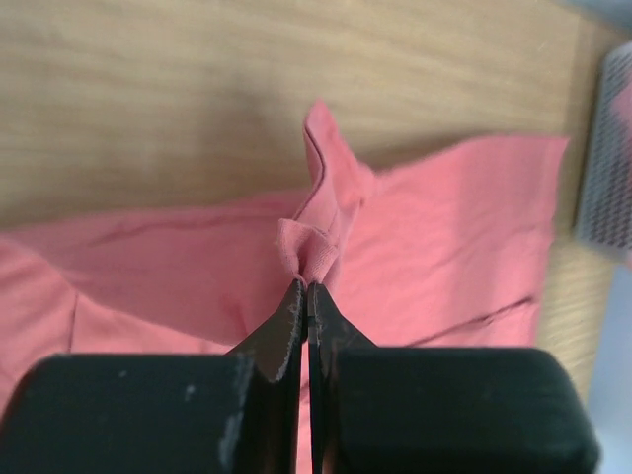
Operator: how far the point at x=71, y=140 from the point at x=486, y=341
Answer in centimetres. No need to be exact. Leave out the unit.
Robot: 51
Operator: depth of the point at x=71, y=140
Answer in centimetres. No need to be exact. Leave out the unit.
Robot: 24
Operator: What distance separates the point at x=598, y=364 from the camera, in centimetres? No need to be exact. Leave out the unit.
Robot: 73
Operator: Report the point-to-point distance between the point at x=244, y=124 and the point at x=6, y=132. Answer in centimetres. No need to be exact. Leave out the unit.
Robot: 15
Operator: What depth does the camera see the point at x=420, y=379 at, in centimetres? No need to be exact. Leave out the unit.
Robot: 3
